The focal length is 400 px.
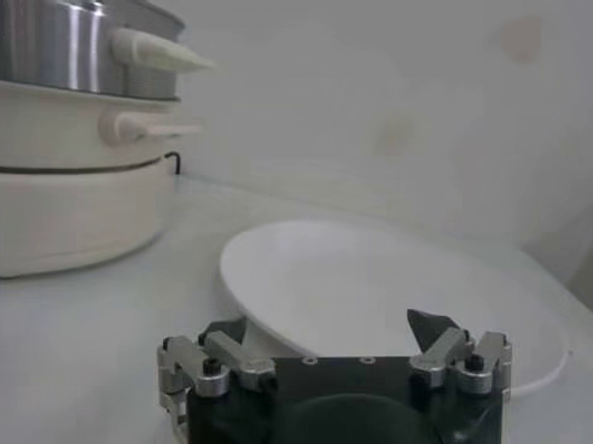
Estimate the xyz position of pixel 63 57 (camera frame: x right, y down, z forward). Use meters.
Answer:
(-0.158, -0.112, 0.278)

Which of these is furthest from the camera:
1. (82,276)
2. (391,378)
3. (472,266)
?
(472,266)

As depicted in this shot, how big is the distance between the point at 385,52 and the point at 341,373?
1.890 ft

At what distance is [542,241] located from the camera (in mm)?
656

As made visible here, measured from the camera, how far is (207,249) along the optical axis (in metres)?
0.441

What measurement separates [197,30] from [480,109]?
47.1 centimetres

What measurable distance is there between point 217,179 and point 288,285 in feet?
1.256

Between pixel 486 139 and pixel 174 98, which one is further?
pixel 486 139

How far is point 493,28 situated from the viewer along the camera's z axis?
0.583 meters

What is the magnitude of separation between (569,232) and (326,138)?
43.4 cm

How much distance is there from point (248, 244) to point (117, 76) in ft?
0.615

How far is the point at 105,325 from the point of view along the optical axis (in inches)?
11.33

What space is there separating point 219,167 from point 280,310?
428 millimetres

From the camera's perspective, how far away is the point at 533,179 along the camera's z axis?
631mm

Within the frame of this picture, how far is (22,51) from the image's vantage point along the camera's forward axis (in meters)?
0.265

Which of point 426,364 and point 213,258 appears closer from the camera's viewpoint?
point 426,364

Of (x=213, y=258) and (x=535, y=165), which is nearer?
(x=213, y=258)

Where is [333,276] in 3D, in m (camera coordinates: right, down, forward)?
(0.039, 0.057, 0.416)

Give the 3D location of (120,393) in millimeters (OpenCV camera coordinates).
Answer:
(-100, 98, 230)

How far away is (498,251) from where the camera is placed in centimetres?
62.3

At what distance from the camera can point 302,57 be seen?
63.9 cm

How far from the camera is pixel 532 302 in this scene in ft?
1.240

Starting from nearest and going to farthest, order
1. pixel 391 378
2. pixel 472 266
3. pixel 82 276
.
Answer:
pixel 391 378
pixel 82 276
pixel 472 266
